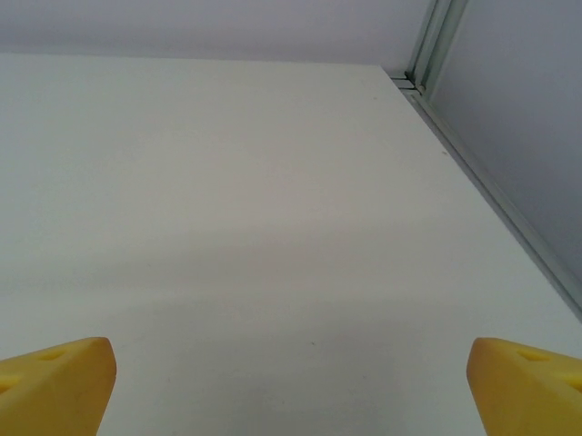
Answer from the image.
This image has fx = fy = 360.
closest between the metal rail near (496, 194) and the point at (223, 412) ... The point at (223, 412)
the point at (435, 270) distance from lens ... 24.4 centimeters
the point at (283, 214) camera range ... 26.7 centimeters
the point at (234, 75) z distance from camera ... 41.5 centimeters
